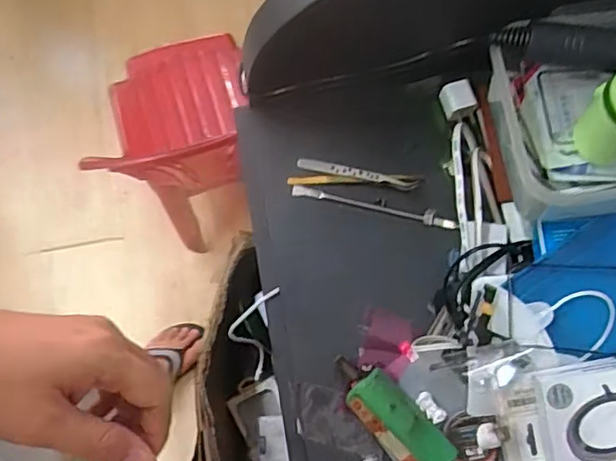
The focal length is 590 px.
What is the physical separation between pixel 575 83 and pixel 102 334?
1.401 ft

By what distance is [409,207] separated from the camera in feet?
1.846

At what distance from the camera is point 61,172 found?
1390mm

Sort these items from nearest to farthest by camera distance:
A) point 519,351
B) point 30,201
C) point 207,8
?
point 519,351
point 30,201
point 207,8

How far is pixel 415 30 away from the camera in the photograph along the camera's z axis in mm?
502

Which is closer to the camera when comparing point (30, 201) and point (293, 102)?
point (293, 102)

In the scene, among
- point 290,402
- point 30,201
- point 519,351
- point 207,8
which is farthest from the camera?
point 207,8

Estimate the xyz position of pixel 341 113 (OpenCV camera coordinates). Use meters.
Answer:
(0.033, -0.116, 0.578)

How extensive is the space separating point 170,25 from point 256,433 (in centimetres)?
133.5

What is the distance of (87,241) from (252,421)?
59.6 cm

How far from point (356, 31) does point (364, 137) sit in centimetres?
11.6

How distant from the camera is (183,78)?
112.5 centimetres

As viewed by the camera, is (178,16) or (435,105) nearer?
(435,105)

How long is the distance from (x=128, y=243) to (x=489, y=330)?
3.426 feet

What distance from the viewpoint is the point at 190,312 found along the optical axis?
4.422 feet

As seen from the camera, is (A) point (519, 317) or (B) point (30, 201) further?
(B) point (30, 201)

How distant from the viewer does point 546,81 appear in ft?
1.647

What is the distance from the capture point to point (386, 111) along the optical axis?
579 millimetres

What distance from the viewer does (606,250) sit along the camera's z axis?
480mm

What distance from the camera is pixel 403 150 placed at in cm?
57.8

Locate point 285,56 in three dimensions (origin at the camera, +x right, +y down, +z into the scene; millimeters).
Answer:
(-20, -151, 508)

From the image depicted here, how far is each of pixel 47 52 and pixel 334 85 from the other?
4.020 feet

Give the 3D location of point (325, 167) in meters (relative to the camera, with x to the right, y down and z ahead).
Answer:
(0.017, -0.061, 0.570)
